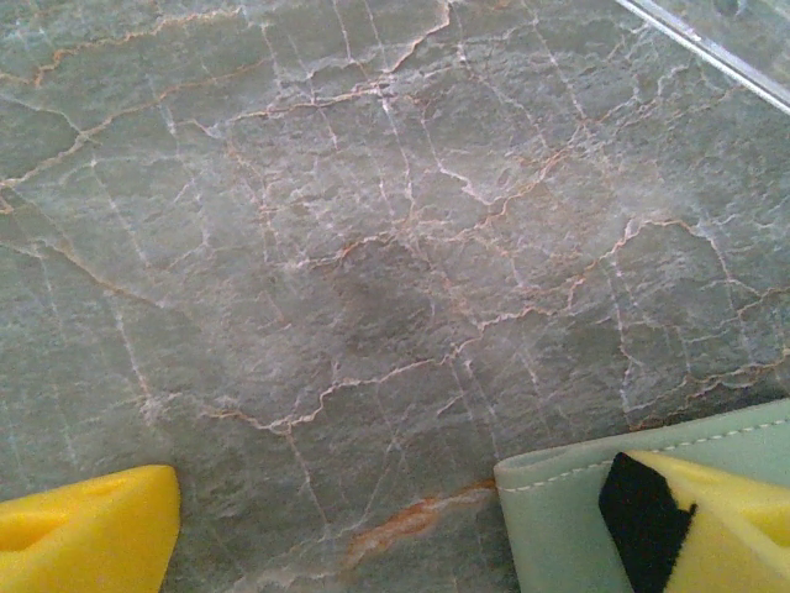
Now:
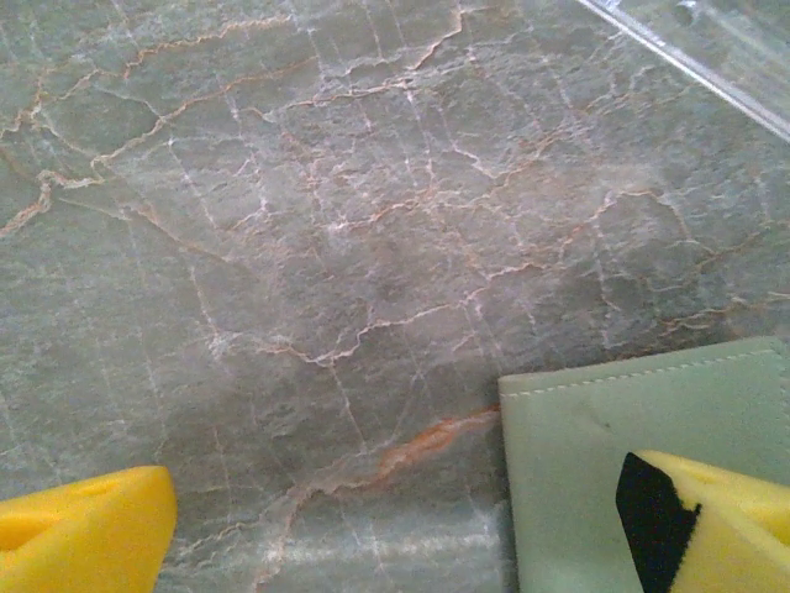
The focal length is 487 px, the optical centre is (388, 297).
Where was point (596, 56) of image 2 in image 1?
[616, 54]
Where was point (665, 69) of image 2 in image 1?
[701, 70]
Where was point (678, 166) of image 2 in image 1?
[716, 188]
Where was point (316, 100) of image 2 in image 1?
[270, 111]
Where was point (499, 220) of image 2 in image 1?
[494, 256]
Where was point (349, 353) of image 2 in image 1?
[310, 418]
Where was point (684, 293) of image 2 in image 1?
[722, 344]
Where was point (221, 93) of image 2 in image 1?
[155, 103]
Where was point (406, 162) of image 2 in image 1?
[381, 186]
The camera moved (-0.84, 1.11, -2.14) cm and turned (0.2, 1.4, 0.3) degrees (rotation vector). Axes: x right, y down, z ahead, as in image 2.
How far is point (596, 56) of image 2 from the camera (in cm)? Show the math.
In image 1: (616, 54)
Lens distortion: small
Without the rotation = (616, 54) rotated by (-0.2, -1.4, -0.3) degrees = (600, 58)
Disparity in x = 600 - 596 = 4 px, too small to triangulate
Depth by eye: about 12.3 cm
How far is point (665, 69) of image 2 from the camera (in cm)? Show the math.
In image 1: (701, 70)
Lens distortion: small
Without the rotation = (701, 70) rotated by (-0.2, -1.4, -0.3) degrees = (683, 74)
Disparity in x = 683 - 665 = 18 px
Pixels from centre = 683 - 388 = 295 px
Depth = (focal length * move right - pixels from centre * move ahead) / disparity = (487 * (-0.84) - 295 * (-2.14)) / 18 = (-409.08 - (-631.3)) / 18 = 222.22 / 18 = 12.3 cm
